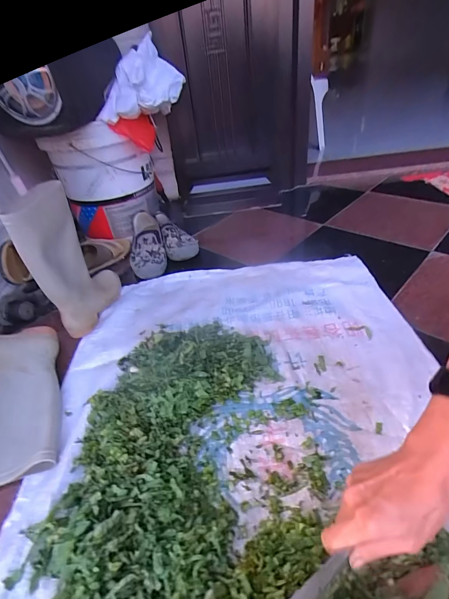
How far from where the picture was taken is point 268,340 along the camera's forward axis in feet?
2.130

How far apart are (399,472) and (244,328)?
1.398 ft

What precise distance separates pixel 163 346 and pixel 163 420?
0.122 m

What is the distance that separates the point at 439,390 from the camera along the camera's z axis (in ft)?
0.965

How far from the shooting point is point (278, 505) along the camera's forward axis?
0.416 metres

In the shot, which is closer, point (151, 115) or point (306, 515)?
point (306, 515)

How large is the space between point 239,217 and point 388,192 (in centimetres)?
54.0

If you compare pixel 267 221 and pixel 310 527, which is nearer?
pixel 310 527

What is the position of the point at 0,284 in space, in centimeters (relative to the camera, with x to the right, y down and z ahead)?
(-53.2, -3.6, 78.0)

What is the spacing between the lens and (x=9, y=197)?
77.8 centimetres

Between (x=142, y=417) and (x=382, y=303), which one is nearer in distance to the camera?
(x=142, y=417)

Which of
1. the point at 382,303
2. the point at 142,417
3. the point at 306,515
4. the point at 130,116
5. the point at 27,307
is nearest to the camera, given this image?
the point at 306,515

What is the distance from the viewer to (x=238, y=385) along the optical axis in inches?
21.79

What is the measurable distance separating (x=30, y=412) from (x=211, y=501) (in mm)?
348

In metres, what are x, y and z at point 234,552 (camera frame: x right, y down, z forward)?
(0.012, 0.295, 0.383)

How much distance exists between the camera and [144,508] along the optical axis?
392 mm

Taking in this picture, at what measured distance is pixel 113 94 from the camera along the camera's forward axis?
835 millimetres

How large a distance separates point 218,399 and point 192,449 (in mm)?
89

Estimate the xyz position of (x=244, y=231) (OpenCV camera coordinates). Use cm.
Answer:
(7.3, -24.5, 119.0)

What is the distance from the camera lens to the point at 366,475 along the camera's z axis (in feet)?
0.982

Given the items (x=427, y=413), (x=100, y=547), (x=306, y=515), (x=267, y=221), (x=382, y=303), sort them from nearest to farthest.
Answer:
(x=427, y=413), (x=100, y=547), (x=306, y=515), (x=382, y=303), (x=267, y=221)

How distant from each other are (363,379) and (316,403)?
0.097m

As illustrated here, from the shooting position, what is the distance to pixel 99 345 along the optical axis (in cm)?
69.1
